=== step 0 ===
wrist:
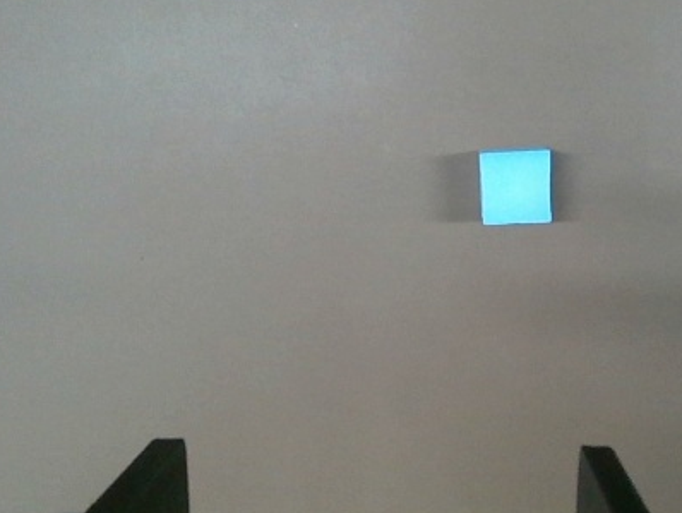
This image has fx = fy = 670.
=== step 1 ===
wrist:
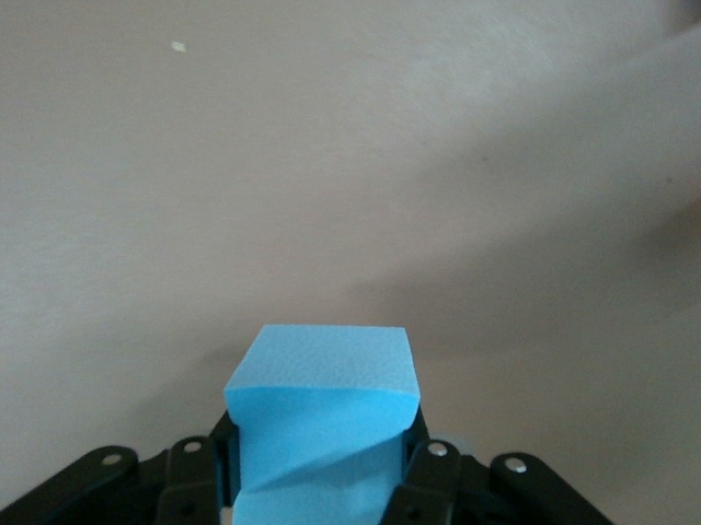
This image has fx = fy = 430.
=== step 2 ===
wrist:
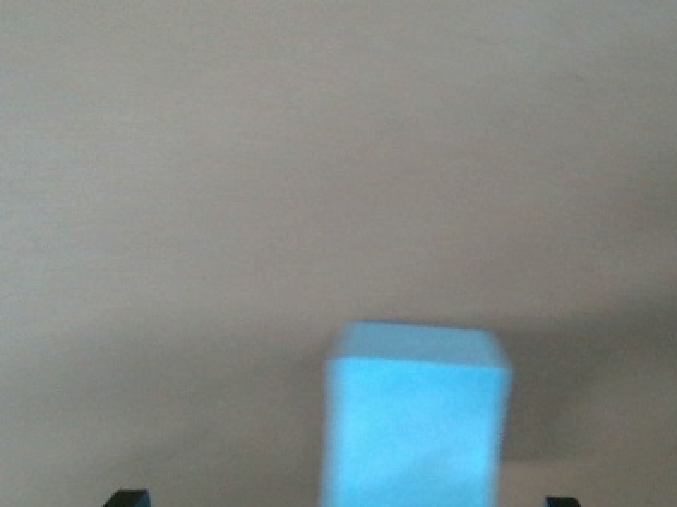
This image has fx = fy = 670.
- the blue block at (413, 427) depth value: 0.225 metres
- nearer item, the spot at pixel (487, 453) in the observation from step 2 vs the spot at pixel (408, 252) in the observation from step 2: The spot at pixel (487, 453) in the observation from step 2
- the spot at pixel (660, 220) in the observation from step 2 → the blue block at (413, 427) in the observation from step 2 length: 0.134 metres
